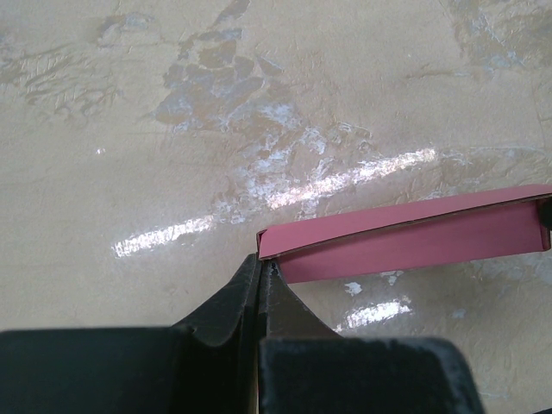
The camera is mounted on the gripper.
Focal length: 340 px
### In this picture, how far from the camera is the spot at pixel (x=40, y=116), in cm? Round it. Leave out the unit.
25

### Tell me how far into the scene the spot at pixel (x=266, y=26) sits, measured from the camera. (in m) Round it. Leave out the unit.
0.25

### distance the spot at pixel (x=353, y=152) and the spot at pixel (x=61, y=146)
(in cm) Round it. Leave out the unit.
21

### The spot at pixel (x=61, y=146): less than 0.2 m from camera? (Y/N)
N.

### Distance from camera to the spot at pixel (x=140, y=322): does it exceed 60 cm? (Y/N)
N.

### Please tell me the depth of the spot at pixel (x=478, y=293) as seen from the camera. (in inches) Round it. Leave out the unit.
9

